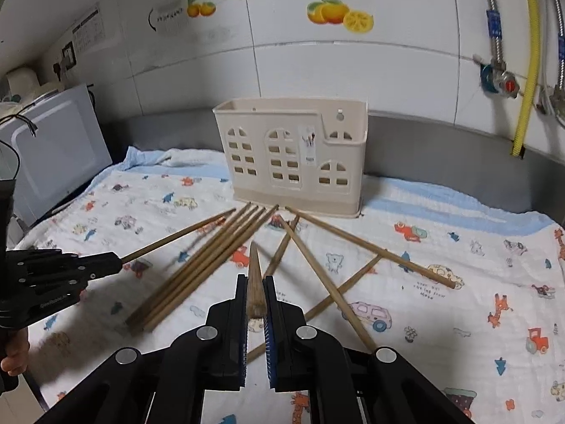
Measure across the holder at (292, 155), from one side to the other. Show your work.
Physical size ≈ 14.9 cm
Opposite edges: (287, 206), (291, 98)
Apparent size = √((291 - 287)² + (206 - 98)²) = 108 px
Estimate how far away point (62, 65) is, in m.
0.586
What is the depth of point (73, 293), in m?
0.166
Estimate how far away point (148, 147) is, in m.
0.594
